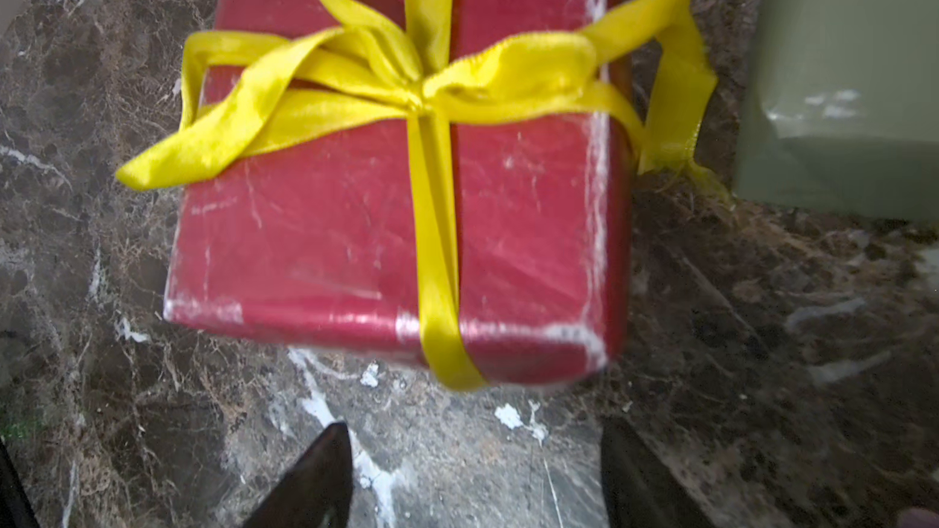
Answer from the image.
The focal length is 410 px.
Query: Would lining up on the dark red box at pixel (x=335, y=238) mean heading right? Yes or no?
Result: no
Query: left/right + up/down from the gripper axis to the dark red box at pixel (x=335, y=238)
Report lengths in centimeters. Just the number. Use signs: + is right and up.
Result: -3.5, 3.7
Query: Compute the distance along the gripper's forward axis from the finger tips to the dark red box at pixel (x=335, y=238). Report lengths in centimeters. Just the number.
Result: 2.4
